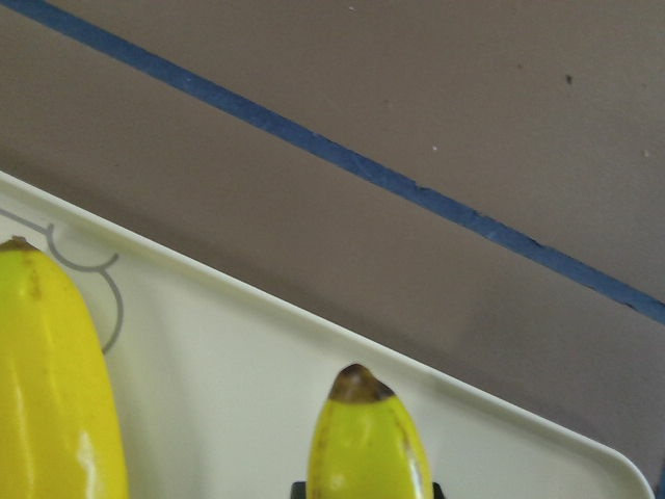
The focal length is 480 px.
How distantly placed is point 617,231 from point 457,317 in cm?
9.3

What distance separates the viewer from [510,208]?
0.23 m

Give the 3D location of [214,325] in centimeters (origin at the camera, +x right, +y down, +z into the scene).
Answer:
(-5.1, 3.2, 20.9)

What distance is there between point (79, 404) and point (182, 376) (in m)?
0.04

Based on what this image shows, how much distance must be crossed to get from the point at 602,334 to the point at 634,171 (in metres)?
0.08

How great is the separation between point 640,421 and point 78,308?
257mm

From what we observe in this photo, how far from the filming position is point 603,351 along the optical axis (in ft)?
0.76

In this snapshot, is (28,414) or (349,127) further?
(349,127)

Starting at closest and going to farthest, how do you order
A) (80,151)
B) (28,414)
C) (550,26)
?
1. (28,414)
2. (80,151)
3. (550,26)

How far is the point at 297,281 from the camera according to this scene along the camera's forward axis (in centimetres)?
21.8

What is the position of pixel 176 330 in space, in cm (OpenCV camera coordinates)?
(-6.7, 3.3, 20.7)

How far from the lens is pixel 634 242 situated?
0.24 meters

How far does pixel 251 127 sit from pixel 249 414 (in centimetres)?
12.7

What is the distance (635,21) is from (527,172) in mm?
103

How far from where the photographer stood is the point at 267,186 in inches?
8.65

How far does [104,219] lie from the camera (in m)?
0.20

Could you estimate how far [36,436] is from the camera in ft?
0.54

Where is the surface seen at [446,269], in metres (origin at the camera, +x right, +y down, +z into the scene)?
(0.053, 0.008, 0.226)

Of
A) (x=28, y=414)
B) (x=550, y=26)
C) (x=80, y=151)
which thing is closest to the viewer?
(x=28, y=414)

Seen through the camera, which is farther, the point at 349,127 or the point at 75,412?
the point at 349,127

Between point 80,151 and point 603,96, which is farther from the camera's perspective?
point 603,96

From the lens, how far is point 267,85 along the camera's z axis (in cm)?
22.3

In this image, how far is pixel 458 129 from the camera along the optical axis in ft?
0.76
